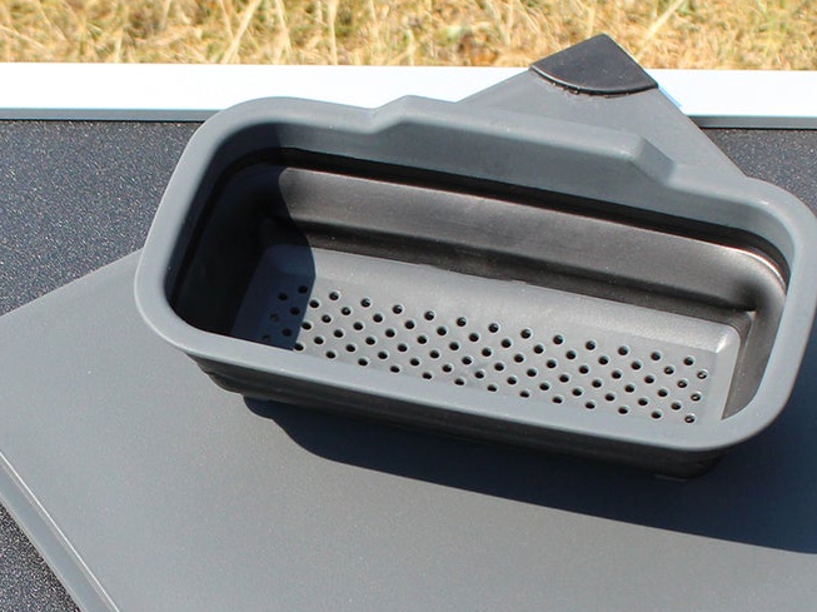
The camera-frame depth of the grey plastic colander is 0.860 metres.
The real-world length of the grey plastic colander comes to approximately 0.211 metres.
